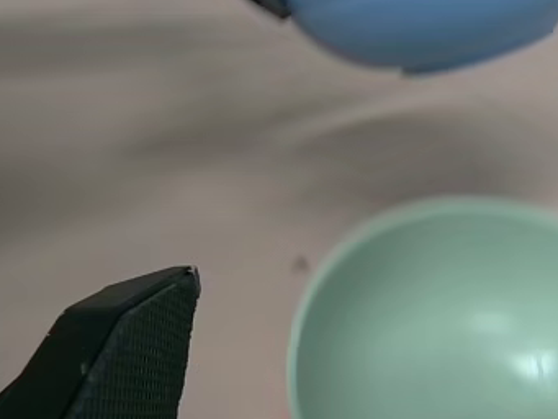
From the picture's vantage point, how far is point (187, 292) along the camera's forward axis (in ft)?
0.330

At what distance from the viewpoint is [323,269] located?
20.5cm

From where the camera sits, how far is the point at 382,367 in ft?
0.759

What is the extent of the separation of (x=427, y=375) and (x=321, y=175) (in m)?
0.145

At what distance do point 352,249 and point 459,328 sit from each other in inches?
2.42

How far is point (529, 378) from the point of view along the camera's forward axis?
0.235m

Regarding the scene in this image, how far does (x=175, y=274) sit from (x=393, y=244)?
132mm

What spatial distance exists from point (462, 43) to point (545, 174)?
19.8cm

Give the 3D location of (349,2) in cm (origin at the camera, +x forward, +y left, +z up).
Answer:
(20.0, -2.2, 6.4)

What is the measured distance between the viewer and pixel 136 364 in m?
0.079

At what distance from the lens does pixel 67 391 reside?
0.218 feet

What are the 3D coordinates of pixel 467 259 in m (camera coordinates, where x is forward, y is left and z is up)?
(0.231, -0.069, -0.018)

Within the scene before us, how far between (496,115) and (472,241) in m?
0.218

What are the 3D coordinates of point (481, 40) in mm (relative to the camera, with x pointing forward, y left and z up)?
(204, -66, 55)

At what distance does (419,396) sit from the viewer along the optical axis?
0.775 feet

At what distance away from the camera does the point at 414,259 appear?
22.7cm

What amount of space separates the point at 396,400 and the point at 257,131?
195 millimetres

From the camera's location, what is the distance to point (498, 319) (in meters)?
0.238
